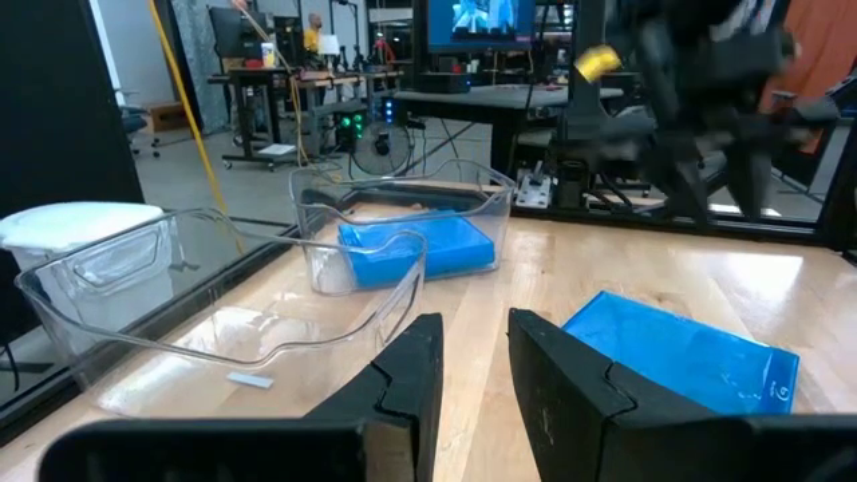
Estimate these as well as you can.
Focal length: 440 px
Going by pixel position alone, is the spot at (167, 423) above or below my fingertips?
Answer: Below.
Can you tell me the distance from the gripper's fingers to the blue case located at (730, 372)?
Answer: 34.3 centimetres.
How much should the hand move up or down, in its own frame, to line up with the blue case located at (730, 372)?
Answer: Down 16.1 centimetres.
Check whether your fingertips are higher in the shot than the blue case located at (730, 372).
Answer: Yes.
